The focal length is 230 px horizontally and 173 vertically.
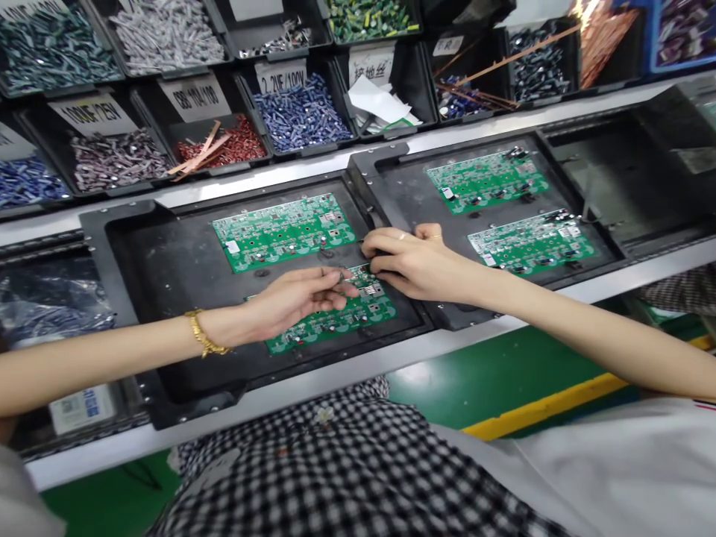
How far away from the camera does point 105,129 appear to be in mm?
254

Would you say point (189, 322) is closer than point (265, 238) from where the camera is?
Yes

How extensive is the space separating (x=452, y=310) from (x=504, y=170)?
28.9 cm

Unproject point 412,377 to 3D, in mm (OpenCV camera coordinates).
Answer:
(224, 625, 1046)

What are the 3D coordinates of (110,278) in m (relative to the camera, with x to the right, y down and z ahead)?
(-0.250, 0.013, 0.203)

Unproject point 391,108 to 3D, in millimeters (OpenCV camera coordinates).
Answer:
(43, -304, 345)

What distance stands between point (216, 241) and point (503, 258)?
37.6 centimetres

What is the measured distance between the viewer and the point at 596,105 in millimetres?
427

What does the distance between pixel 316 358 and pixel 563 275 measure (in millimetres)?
357

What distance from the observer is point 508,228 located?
353mm

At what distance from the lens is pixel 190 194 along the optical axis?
26.6cm

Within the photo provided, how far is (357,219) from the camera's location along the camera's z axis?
0.308m

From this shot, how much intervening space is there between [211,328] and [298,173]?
0.857 ft

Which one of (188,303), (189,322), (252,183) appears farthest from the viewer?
(252,183)

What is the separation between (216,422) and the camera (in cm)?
23.0

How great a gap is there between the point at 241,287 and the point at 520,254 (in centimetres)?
37.0

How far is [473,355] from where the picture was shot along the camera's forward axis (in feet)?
3.424

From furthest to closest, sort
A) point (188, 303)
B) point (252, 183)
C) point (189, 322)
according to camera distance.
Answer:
point (252, 183) > point (188, 303) > point (189, 322)

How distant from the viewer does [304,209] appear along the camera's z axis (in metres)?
0.298

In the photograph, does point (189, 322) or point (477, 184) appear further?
point (477, 184)

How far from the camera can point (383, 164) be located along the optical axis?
0.334 m

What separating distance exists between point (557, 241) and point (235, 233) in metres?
0.436

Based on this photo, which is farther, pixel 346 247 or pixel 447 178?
pixel 447 178
